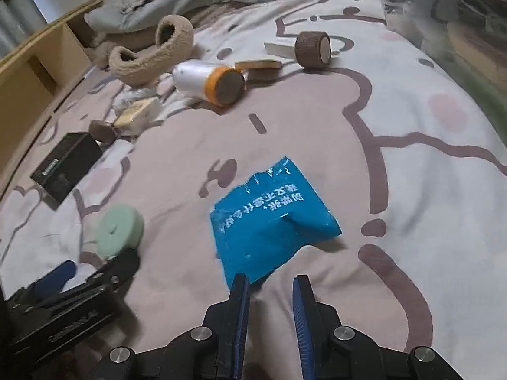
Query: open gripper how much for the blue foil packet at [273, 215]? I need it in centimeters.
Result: Approximately 6.2 cm.
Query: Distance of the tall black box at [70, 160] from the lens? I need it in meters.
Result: Approximately 0.275 m.
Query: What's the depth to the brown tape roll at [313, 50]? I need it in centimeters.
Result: Approximately 22.6 cm.
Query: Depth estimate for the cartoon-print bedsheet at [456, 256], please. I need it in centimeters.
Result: Approximately 11.0 cm.
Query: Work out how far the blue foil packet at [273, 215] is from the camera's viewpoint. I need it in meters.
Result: Approximately 0.138 m.
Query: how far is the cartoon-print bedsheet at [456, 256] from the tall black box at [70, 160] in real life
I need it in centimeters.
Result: Approximately 40.5 cm.
